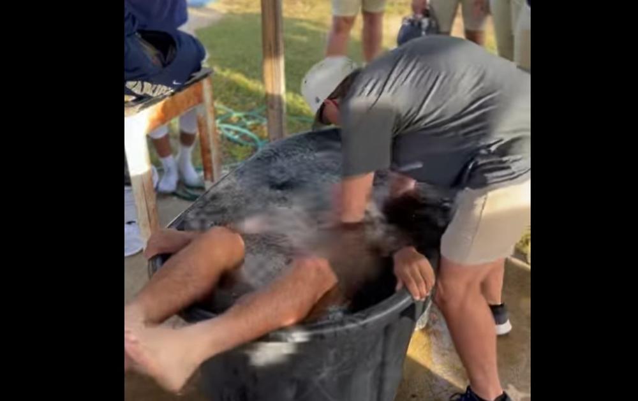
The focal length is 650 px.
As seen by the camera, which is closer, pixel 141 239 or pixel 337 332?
pixel 337 332

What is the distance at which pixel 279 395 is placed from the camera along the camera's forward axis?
1.52 m

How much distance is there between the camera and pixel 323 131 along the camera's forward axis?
83.4 inches

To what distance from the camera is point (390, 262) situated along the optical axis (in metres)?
1.71

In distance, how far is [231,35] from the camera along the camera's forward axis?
4523 millimetres

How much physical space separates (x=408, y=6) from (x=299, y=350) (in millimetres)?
1760

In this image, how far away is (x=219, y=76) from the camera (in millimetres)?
4172

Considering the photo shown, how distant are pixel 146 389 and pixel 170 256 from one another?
1.94 feet

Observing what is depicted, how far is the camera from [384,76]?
4.72 feet

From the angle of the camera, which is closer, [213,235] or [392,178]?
[213,235]

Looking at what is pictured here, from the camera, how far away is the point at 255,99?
12.9 feet

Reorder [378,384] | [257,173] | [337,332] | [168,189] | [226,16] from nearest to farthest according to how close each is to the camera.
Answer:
[337,332]
[378,384]
[257,173]
[168,189]
[226,16]

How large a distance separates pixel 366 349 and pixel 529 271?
1.14m

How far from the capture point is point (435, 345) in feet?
7.14

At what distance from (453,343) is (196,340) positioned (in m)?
0.95

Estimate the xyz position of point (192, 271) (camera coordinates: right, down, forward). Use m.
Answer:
(-0.30, 0.17, 1.54)

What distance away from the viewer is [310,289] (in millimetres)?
1575

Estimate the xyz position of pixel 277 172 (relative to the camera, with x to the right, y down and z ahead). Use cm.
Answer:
(-13, -9, 203)

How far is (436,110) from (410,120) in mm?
69

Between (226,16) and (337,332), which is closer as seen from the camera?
(337,332)

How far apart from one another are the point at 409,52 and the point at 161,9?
1397 millimetres

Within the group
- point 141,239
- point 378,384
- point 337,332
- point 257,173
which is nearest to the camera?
point 337,332

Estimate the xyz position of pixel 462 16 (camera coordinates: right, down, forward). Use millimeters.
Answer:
(551, -704, 2473)
